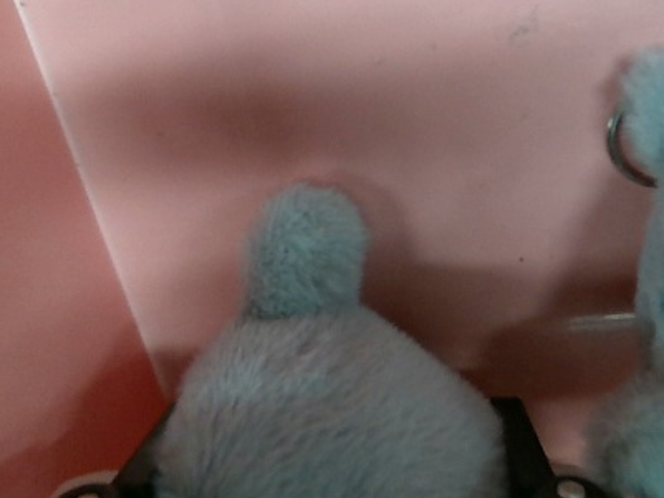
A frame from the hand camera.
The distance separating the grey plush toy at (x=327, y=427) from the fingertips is 0.057 m.
